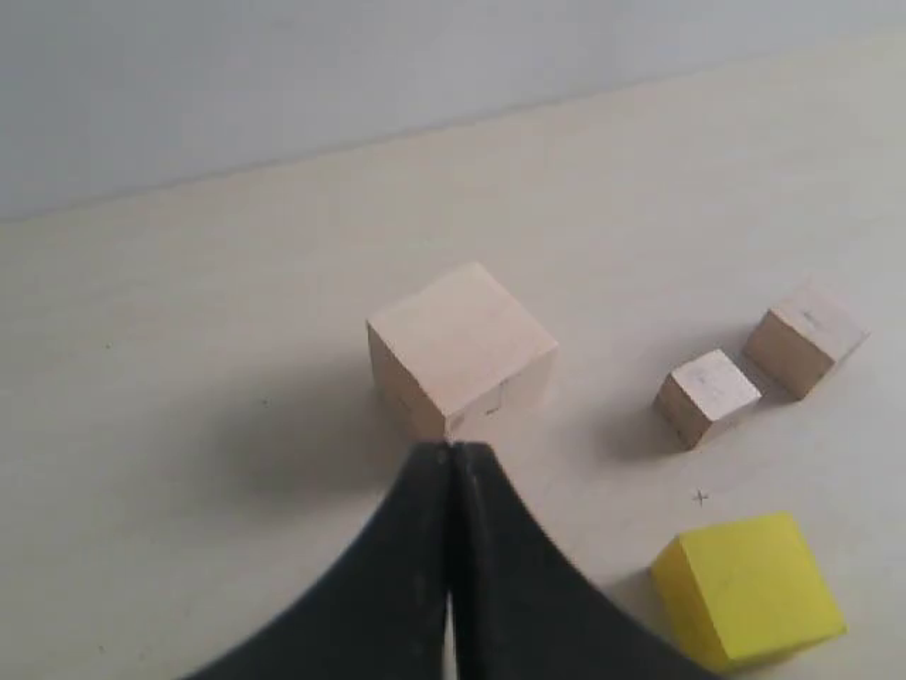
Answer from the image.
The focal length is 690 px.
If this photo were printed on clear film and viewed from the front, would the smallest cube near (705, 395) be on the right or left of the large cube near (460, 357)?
right
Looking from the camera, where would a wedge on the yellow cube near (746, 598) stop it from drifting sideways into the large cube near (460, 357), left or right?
left
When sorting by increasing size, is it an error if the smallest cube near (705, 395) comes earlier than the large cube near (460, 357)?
no
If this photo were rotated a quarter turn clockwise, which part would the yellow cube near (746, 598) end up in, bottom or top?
bottom
